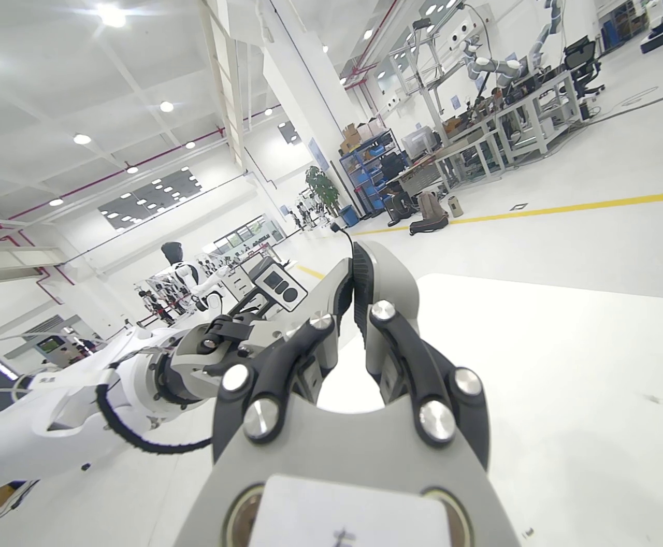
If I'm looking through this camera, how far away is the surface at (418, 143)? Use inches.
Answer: 170.5 inches
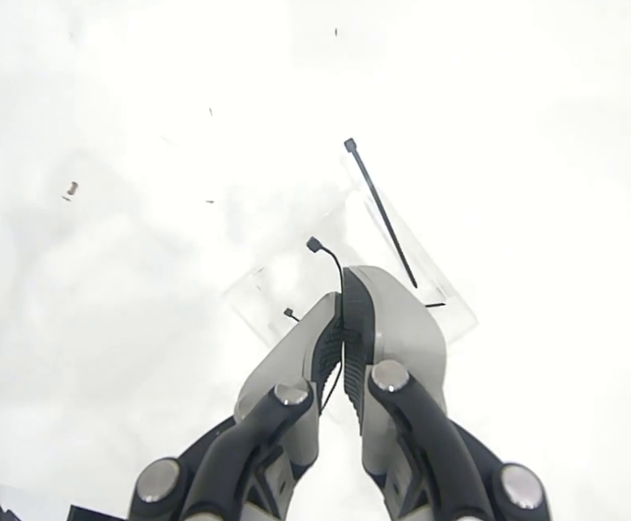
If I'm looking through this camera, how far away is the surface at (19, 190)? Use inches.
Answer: 8.8 inches
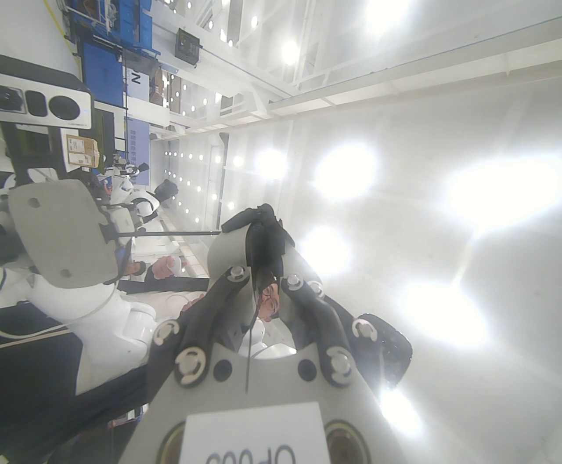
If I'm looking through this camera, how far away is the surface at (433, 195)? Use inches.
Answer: 78.4 inches
